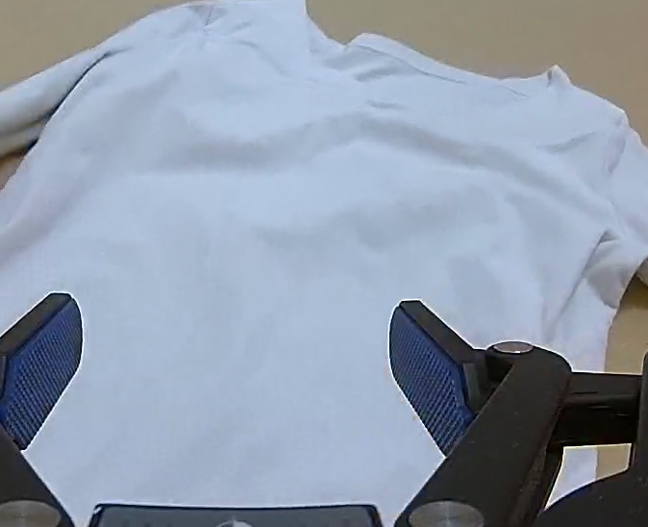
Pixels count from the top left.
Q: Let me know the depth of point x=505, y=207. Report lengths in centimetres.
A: 45.8 centimeters
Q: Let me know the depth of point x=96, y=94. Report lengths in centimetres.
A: 49.8 centimeters
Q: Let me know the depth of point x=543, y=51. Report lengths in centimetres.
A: 66.9 centimeters
